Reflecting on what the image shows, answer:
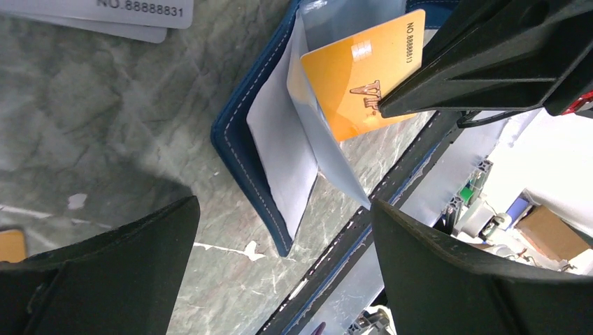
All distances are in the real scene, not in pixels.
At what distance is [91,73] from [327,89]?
0.325 feet

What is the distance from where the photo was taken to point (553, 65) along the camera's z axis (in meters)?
0.14

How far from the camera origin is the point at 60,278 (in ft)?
0.21

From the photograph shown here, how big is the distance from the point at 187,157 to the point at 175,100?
0.095 feet

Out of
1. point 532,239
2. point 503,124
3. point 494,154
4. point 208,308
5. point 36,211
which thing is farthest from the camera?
point 532,239

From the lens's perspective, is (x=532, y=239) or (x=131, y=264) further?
(x=532, y=239)

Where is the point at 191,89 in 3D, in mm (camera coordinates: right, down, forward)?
(-42, -32, 121)

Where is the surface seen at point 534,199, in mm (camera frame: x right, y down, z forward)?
(1648, 206, 2059)

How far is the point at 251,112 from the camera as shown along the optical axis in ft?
0.42

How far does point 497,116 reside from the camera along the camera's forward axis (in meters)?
0.44

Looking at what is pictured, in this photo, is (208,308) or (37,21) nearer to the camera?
(37,21)

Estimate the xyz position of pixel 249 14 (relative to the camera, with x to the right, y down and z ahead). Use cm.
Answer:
(-1.9, -6.2, 12.0)

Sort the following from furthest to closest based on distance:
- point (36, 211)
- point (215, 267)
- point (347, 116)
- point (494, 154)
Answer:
point (494, 154)
point (215, 267)
point (347, 116)
point (36, 211)

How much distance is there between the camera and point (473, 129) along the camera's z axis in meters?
0.49

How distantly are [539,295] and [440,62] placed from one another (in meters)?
0.12

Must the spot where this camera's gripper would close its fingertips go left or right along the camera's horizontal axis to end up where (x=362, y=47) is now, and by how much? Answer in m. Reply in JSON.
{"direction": "right", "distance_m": 0.035}

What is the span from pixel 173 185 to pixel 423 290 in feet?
0.37

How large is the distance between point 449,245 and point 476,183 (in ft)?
2.92

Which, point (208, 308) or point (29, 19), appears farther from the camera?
point (208, 308)

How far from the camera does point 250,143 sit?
143mm

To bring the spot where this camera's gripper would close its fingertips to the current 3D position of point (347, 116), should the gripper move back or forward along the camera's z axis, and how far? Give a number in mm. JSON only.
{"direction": "forward", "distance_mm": 26}

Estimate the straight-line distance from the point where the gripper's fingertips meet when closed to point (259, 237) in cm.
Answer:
8.2

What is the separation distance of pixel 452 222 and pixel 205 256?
0.91 m

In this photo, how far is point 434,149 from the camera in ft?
1.27

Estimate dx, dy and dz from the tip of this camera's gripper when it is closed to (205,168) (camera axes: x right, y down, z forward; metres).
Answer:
(-0.039, -0.018, 0.000)

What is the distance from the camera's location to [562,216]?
6.636ft

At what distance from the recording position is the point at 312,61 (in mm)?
135
